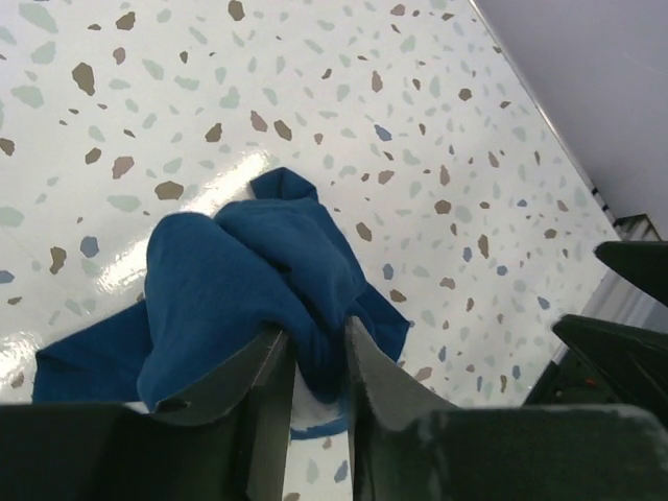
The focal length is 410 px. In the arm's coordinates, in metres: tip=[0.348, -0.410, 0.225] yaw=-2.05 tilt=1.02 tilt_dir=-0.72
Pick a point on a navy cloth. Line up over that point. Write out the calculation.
Navy cloth: at (272, 260)
Where the gripper would land: (318, 320)
Offset right in the image ≈ -0.015 m
Offset up in the image ≈ 0.023 m
Image right, in the arm's axes = (cos(yaw), sin(yaw)) = (cos(-2.05), sin(-2.05)) = (-0.461, -0.887)
Image up, in the arm's axes = (-sin(yaw), cos(yaw)) = (0.887, -0.461)
Move = offset right * image right + offset up * image up = -0.015 * (-0.461, -0.887) + 0.023 * (0.887, -0.461) = (0.027, 0.003) m
Target = tip + move = (0.348, -0.410) + (0.027, 0.003) = (0.375, -0.407) m
Length of the move = sqrt(0.027^2 + 0.003^2) = 0.027 m
Lined up to begin with (within 0.02 m)? 0.027 >= 0.02, so no
